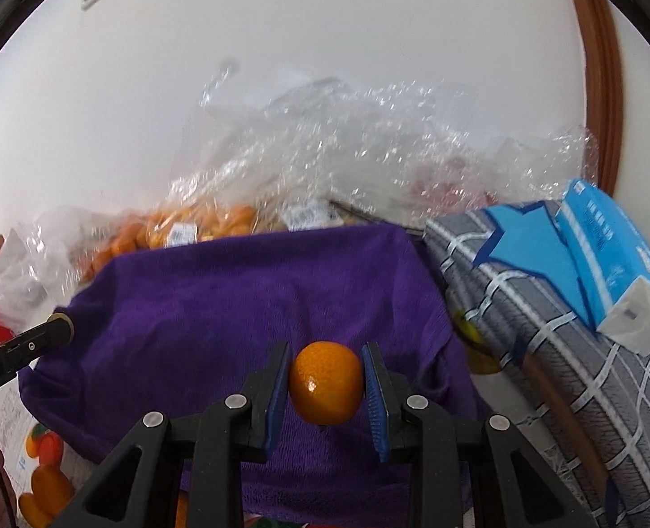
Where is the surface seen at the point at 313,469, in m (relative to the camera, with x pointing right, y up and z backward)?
(-0.006, -0.103, -0.111)

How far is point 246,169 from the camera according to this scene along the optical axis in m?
0.324

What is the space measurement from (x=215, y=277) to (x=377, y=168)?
21.0cm

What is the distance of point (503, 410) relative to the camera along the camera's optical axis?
121 millimetres

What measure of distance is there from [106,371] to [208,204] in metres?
0.226

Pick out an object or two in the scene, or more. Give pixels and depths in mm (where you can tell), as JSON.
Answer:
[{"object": "orange", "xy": [326, 382], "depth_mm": 93}, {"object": "blue tissue pack", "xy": [612, 261]}]

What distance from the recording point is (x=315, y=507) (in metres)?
0.077

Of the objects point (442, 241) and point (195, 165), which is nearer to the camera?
point (442, 241)

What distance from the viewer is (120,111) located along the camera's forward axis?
30.1 cm

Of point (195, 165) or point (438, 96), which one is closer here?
point (438, 96)

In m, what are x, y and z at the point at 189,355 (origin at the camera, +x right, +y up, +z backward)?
(-0.102, -0.068, -0.181)

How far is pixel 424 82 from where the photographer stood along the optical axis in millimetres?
288

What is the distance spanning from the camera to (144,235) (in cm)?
33.4

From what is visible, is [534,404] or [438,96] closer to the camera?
[534,404]

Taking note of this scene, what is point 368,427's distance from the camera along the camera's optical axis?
12.6 centimetres

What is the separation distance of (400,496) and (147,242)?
1.288 feet

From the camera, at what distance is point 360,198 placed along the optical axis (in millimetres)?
270

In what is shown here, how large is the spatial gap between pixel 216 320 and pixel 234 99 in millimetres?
287
